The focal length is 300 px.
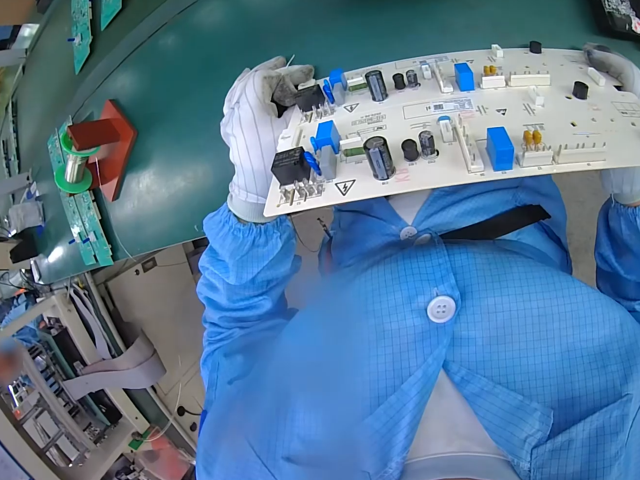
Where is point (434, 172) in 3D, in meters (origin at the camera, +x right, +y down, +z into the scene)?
(0.060, -0.036, 0.148)

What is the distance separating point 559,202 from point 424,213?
0.809 feet

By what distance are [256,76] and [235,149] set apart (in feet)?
0.215

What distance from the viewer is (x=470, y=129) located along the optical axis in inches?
5.91

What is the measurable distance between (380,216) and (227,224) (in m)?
0.185

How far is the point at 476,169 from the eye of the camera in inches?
5.34

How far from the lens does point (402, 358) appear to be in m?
0.182

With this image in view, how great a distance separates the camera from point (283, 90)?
22.9 centimetres

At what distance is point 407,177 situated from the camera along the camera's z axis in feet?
0.502

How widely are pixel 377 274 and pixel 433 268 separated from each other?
0.143 ft

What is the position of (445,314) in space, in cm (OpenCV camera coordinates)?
(8.4, 5.0, 18.6)

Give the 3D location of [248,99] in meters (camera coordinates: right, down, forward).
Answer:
(-0.061, -0.114, 0.223)

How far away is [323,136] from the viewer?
177mm

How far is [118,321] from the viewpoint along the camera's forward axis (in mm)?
824

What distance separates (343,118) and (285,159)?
0.062 metres

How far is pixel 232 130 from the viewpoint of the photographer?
9.26 inches

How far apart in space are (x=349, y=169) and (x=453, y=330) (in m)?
0.125

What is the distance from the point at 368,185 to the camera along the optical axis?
0.161m
